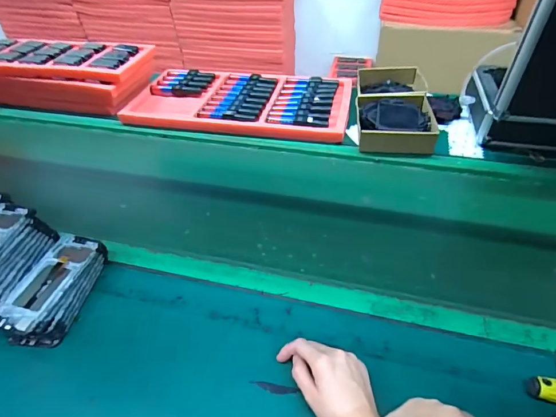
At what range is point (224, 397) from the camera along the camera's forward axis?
40.5 centimetres

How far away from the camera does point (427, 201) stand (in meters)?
0.659

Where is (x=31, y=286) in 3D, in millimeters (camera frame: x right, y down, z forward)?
(-353, 112, 496)

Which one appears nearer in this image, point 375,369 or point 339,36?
point 375,369

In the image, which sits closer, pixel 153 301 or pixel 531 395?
pixel 531 395

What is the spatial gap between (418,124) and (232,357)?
620mm

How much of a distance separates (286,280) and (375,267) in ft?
0.483

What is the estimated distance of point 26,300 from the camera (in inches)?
18.95

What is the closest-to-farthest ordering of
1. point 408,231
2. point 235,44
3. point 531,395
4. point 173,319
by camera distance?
point 531,395, point 173,319, point 408,231, point 235,44

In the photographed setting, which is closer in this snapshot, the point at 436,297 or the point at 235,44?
the point at 436,297

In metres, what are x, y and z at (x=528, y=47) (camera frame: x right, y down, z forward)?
(0.429, -0.275, 0.601)

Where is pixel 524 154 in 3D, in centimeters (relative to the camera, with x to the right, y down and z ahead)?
(52.7, -11.5, 75.0)

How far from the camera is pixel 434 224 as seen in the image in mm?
613

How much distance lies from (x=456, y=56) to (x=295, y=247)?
124.9cm

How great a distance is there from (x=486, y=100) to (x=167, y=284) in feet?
2.472

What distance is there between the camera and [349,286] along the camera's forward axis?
20.58 inches

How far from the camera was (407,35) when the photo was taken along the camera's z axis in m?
1.468

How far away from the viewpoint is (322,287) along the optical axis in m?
0.520

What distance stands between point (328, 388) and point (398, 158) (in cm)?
53.4

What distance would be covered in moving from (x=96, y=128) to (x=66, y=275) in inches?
20.70

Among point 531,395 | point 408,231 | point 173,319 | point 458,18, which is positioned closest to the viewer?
point 531,395

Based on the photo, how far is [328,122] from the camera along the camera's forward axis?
82.9 cm

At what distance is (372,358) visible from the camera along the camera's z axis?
43.3cm
